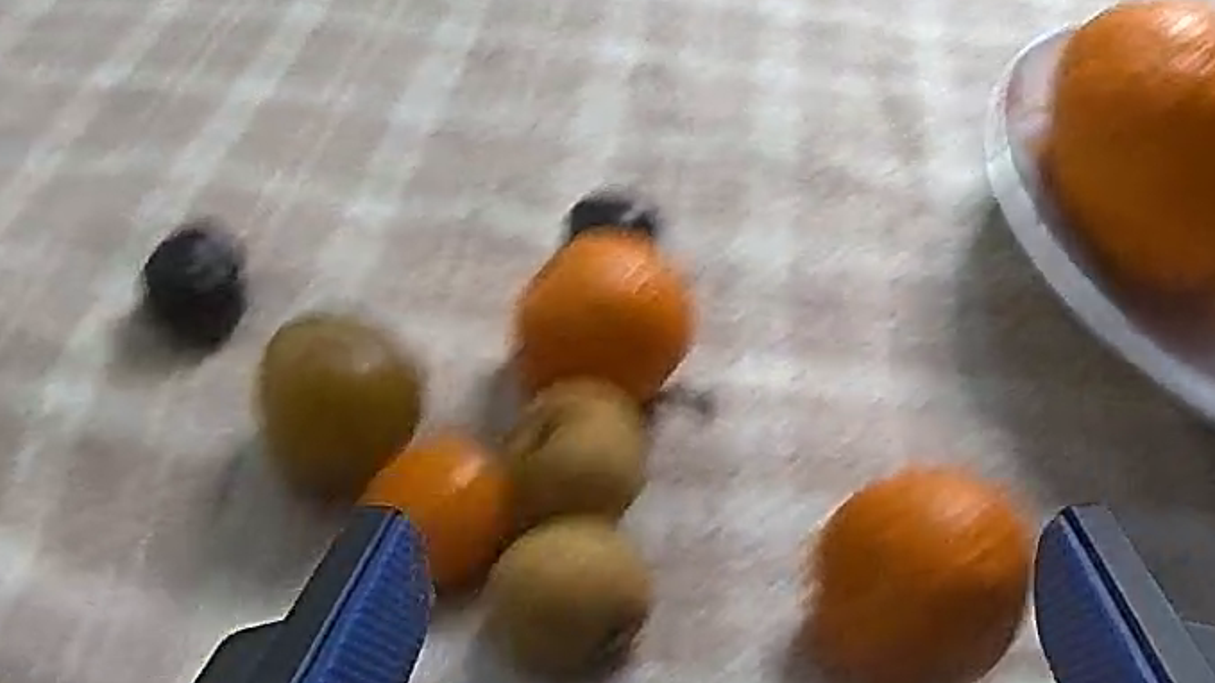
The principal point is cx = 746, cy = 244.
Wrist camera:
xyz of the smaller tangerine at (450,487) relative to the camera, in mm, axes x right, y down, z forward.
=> [-49, 43, 182]
